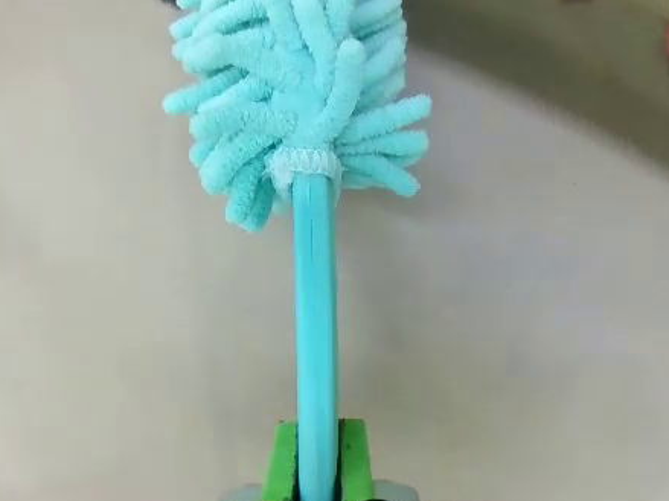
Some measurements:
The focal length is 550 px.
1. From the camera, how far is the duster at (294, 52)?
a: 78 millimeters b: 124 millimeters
b
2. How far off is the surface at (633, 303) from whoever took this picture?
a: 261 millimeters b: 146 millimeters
a
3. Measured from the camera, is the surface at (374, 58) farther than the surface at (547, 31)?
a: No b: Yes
a
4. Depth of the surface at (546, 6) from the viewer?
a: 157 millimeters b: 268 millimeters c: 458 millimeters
b
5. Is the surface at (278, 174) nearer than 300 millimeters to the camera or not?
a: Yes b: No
a
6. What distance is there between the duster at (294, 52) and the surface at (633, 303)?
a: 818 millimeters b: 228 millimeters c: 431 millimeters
b
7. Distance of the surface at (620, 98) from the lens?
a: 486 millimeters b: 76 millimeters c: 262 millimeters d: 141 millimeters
c
